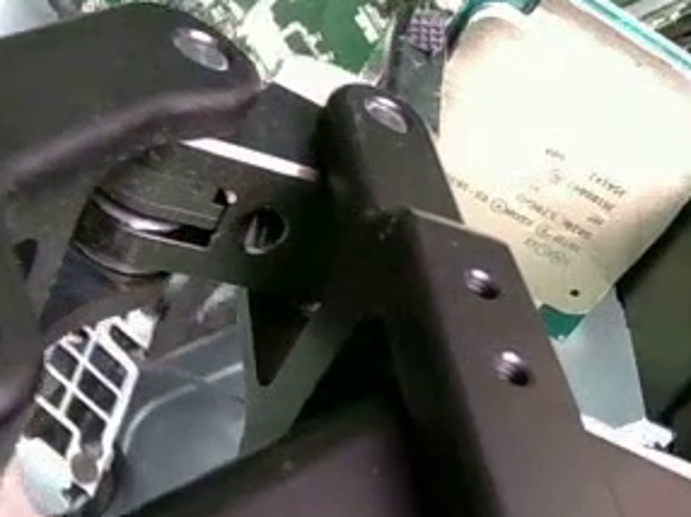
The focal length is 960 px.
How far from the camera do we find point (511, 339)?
86 mm

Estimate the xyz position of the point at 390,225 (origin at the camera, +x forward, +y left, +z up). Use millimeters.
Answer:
(98, -5, 3)

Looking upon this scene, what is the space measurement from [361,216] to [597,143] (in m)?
0.06

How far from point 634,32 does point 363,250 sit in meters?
0.07

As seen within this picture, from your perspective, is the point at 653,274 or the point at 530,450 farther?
the point at 653,274

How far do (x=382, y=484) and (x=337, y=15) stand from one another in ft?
0.77

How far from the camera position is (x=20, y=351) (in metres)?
0.07

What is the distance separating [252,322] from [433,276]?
45mm

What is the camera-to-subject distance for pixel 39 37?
0.323 feet

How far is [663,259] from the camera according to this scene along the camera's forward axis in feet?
0.49

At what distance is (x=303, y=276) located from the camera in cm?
12.3

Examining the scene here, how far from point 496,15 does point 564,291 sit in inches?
1.79

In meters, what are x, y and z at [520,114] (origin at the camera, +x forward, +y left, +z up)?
(0.143, -0.026, 0.021)

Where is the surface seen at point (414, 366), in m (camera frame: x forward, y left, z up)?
(0.083, -0.006, -0.009)

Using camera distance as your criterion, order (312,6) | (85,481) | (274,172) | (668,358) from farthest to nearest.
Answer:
1. (85,481)
2. (312,6)
3. (668,358)
4. (274,172)

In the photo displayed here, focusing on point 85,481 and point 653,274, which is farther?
point 85,481

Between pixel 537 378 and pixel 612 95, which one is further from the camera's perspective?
pixel 612 95

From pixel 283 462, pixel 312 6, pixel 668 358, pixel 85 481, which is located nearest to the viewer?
pixel 283 462

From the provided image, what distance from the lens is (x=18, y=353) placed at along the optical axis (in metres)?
0.07

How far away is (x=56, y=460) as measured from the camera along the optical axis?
320 mm

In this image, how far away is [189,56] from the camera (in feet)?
0.36

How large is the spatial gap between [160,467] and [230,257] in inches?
10.64

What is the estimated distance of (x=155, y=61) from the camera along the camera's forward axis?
0.345 feet
